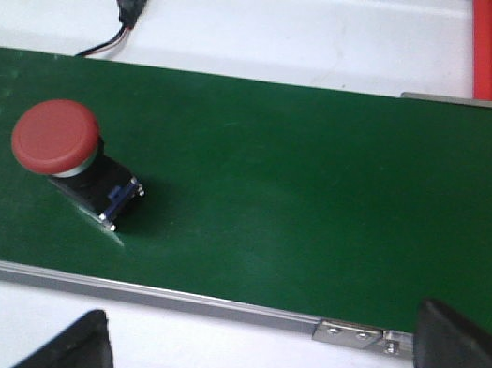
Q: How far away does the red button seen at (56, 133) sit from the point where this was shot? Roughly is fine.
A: The depth is 20 cm.
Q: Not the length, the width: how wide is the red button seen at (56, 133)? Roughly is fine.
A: 4 cm
